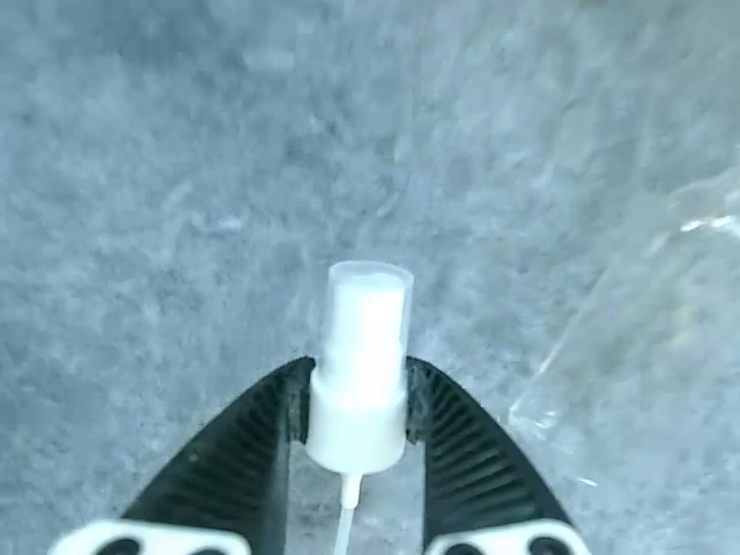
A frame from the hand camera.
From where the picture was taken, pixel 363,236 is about 16.4 cm away.
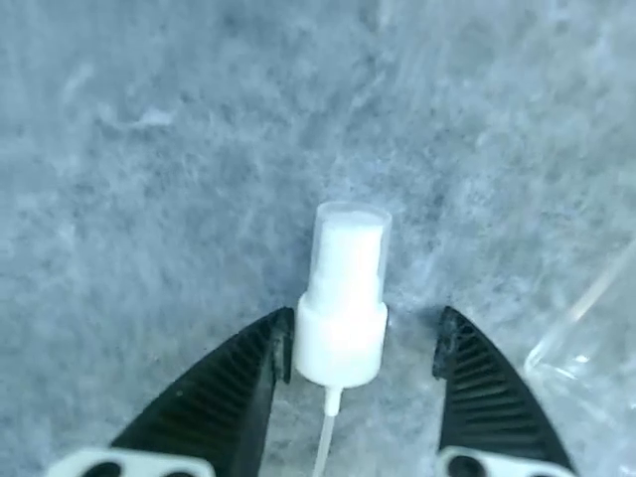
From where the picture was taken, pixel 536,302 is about 11.9 cm away.
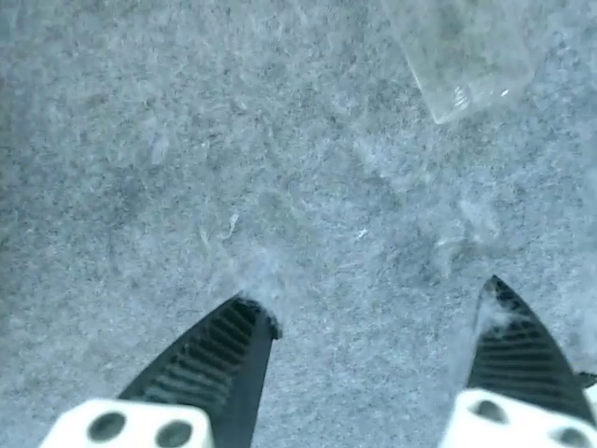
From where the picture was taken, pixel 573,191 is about 20.7 cm away.
